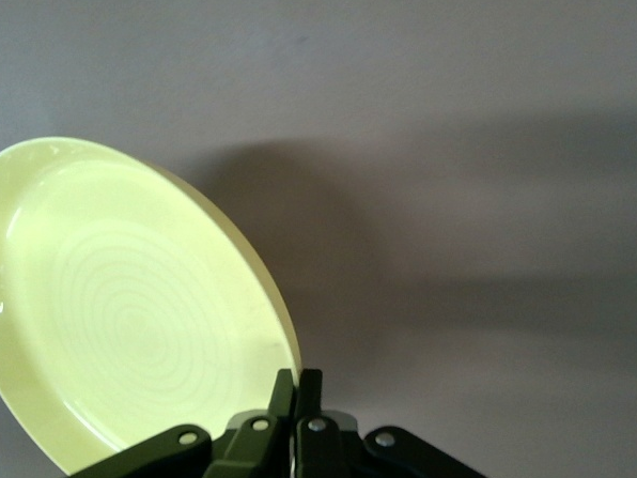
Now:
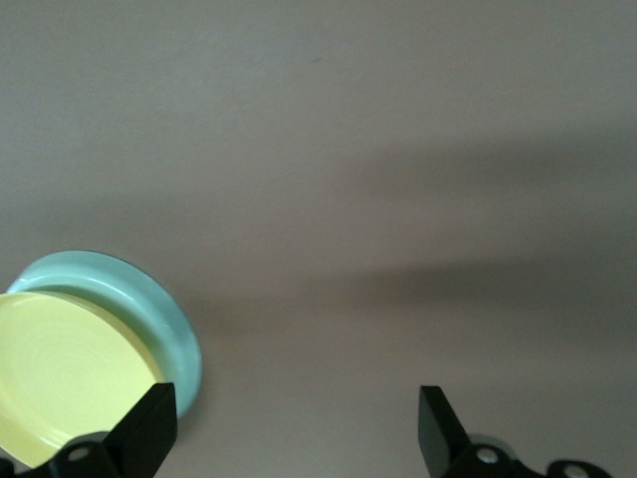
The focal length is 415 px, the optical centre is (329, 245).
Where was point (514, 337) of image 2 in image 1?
[528, 377]
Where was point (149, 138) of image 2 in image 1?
[117, 124]
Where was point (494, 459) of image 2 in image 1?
on the gripper
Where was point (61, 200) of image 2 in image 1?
hidden
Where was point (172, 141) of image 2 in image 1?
[142, 129]
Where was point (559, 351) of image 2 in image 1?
[583, 399]
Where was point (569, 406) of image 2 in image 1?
[591, 462]
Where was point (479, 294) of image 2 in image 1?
[488, 325]
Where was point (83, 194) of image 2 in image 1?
hidden
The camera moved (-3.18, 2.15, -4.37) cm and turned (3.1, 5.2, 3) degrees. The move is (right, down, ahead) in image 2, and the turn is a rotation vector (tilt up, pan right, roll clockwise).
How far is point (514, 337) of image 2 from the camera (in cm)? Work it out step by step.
Same point in image 1: (528, 377)
Lens distortion: small
Without the rotation = (528, 377) rotated by (-3.1, -5.2, -3) degrees = (494, 387)
Disparity in y = 387 - 337 = 50 px
Pixels from centre = 387 - 245 = 142 px
Depth = (focal length * move down - pixels from centre * move ahead) / disparity = (415 * 2.15 - 142 * (-4.37)) / 50 = (892.25 - (-620.54)) / 50 = 1512.79 / 50 = 30.3 cm
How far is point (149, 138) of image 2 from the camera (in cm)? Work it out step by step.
Same point in image 1: (117, 124)
Lens distortion: small
Without the rotation = (117, 124) rotated by (-3.1, -5.2, -3) degrees = (65, 155)
Disparity in x = 65 - 149 = -84 px
Pixels from centre = 65 - 329 = -264 px
Depth = (focal length * move right - pixels from centre * move ahead) / disparity = (415 * (-3.18) - (-264) * (-4.37)) / (-84) = (-1319.7 - 1153.68) / (-84) = -2473.38 / (-84) = 29.4 cm
